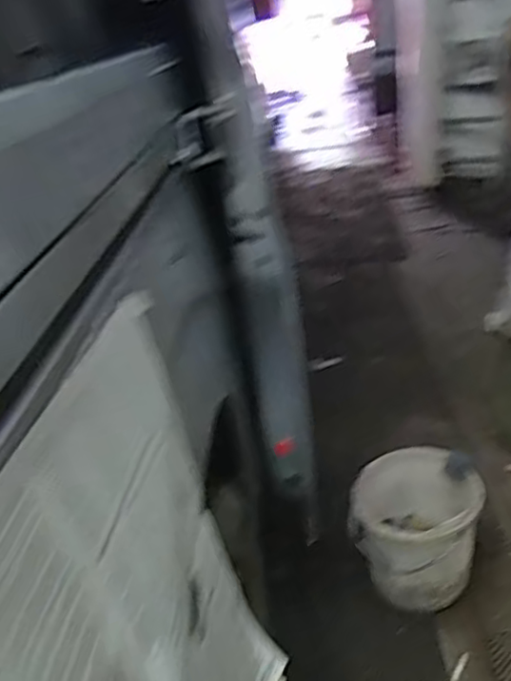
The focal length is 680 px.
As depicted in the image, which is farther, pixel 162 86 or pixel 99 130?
pixel 162 86

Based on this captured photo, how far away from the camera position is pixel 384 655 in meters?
1.478

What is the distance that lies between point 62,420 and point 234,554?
0.777 m

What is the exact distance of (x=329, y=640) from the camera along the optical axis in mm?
1536

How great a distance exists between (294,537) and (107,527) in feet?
3.569

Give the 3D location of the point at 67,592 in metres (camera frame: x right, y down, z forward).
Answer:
(-0.117, 0.160, 0.424)

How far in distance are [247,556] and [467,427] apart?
4.014ft

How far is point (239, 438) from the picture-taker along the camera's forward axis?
1.348 meters

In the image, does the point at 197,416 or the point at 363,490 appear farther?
the point at 363,490

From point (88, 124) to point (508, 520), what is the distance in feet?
5.178

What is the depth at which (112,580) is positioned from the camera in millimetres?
485

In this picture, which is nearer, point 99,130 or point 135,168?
point 99,130

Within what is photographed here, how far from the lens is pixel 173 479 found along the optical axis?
0.720 meters

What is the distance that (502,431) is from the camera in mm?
2139

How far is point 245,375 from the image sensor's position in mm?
1312

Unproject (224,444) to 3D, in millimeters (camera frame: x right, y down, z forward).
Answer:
(-58, 207, 1306)

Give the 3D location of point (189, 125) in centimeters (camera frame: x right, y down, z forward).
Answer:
(-9.4, -32.2, 113.5)

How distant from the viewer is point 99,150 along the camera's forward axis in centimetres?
70.1

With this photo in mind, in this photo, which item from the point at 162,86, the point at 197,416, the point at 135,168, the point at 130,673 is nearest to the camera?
the point at 130,673

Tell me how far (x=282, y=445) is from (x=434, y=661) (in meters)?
0.628

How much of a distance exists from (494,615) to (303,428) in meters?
0.685

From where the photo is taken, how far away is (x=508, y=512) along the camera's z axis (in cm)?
182.5

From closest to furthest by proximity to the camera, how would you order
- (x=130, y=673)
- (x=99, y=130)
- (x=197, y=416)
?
(x=130, y=673) → (x=99, y=130) → (x=197, y=416)
